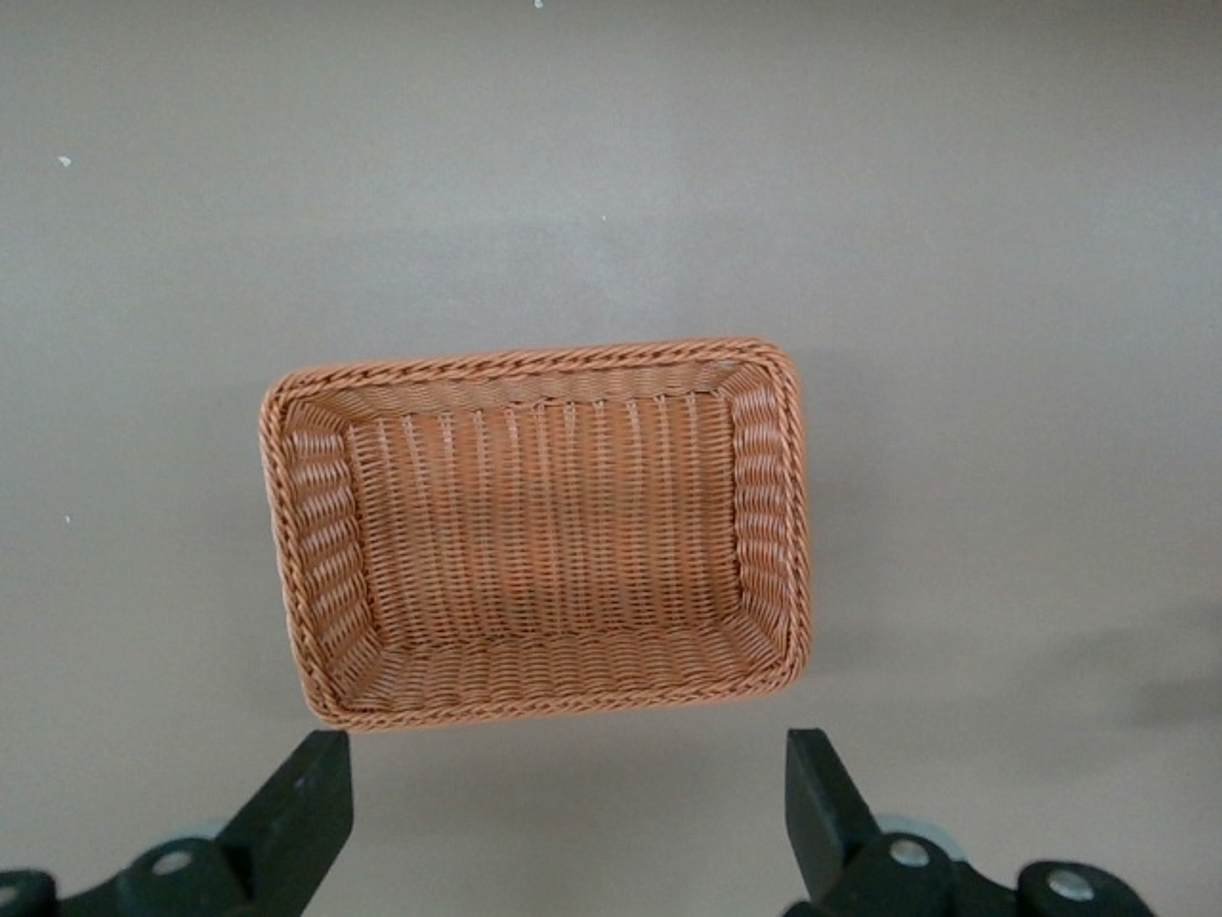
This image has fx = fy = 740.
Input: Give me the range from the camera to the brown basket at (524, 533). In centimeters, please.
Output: 53.6 centimeters
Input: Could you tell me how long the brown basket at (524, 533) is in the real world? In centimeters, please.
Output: 33.9 centimeters
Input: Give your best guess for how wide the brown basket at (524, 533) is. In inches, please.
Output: 9.3 inches
